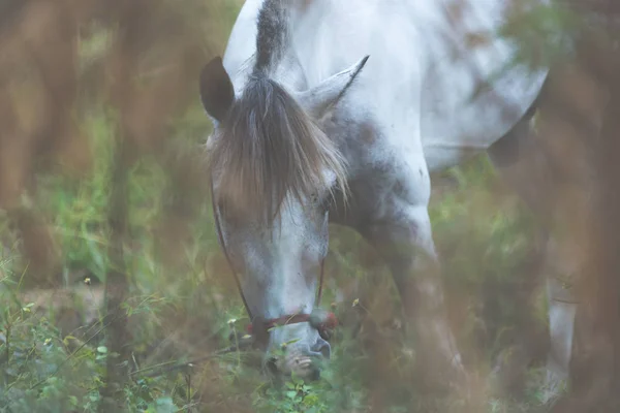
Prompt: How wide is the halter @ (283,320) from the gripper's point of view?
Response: about 0.18 meters

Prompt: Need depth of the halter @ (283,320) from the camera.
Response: about 2.25 meters

